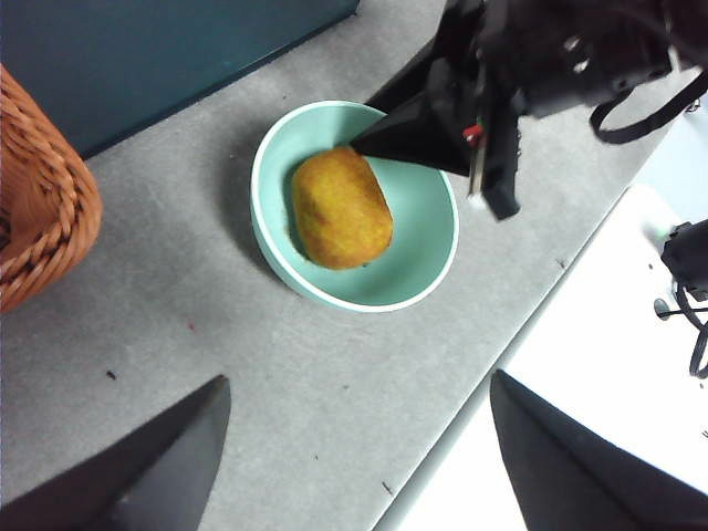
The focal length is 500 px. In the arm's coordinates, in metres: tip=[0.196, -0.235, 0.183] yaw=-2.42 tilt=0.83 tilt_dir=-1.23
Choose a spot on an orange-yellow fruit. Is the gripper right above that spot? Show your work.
Orange-yellow fruit: at (343, 215)
Going straight down, the gripper lands at: (248, 435)
Offset right in the picture ≈ 0.034 m
Offset up in the picture ≈ 0.113 m
Picture right, in the arm's axes = (cos(yaw), sin(yaw)) = (cos(-2.42), sin(-2.42)) = (-0.751, -0.661)
Picture up, in the arm's axes = (-sin(yaw), cos(yaw)) = (0.661, -0.751)
Move = offset right · picture right + offset up · picture up = 0.034 · (-0.751, -0.661) + 0.113 · (0.661, -0.751) = (0.049, -0.107) m
Goal = tip + move = (0.196, -0.235) + (0.049, -0.107) = (0.245, -0.342) m
Distance to move = √(0.049² + (-0.107)²) = 0.118 m
Lined up (within 0.02 m)? 0.118 ≥ 0.02, so no
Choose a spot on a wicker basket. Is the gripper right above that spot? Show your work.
Wicker basket: at (50, 199)
Going straight down, the gripper lands at: (248, 435)
Offset right in the picture ≈ -0.098 m
Offset up in the picture ≈ 0.084 m
Picture right, in the arm's axes = (cos(yaw), sin(yaw)) = (cos(-2.42), sin(-2.42)) = (-0.751, -0.661)
Picture up, in the arm's axes = (-sin(yaw), cos(yaw)) = (0.661, -0.751)
Move = offset right · picture right + offset up · picture up = -0.098 · (-0.751, -0.661) + 0.084 · (0.661, -0.751) = (0.129, 0.002) m
Goal = tip + move = (0.196, -0.235) + (0.129, 0.002) = (0.325, -0.233) m
Distance to move = √(0.129² + 0.002²) = 0.129 m
Lined up (within 0.02 m)? 0.129 ≥ 0.02, so no
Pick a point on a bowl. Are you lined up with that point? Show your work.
Bowl: at (392, 282)
Going straight down, the gripper lands at: (248, 435)
Offset right in the picture ≈ 0.073 m
Offset up in the picture ≈ 0.086 m
Picture right, in the arm's axes = (cos(yaw), sin(yaw)) = (cos(-2.42), sin(-2.42)) = (-0.751, -0.661)
Picture up, in the arm's axes = (-sin(yaw), cos(yaw)) = (0.661, -0.751)
Move = offset right · picture right + offset up · picture up = 0.073 · (-0.751, -0.661) + 0.086 · (0.661, -0.751) = (0.002, -0.113) m
Goal = tip + move = (0.196, -0.235) + (0.002, -0.113) = (0.198, -0.348) m
Distance to move = √(0.002² + (-0.113)²) = 0.113 m
Lined up (within 0.02 m)? 0.113 ≥ 0.02, so no
